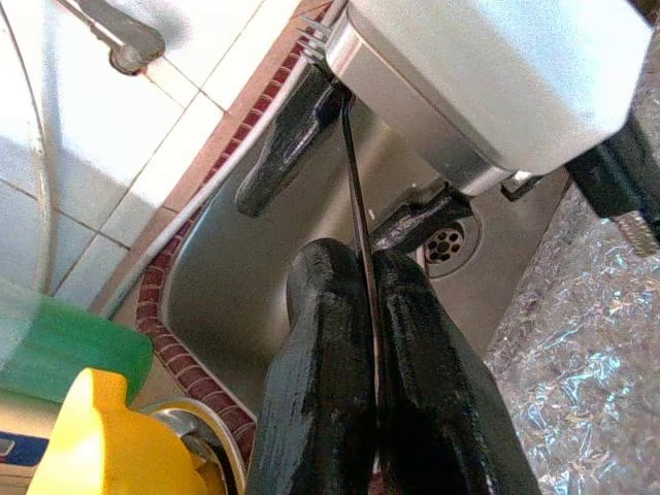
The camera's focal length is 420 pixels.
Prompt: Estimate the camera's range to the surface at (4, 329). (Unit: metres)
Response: about 0.242 m

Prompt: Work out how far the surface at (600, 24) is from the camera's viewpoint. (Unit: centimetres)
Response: about 7.2 cm

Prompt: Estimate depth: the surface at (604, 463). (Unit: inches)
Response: about 4.2 in

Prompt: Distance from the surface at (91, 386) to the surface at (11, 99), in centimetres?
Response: about 31.0 cm

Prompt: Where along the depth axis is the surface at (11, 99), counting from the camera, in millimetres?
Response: about 365 mm

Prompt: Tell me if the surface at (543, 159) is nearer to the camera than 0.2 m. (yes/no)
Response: yes

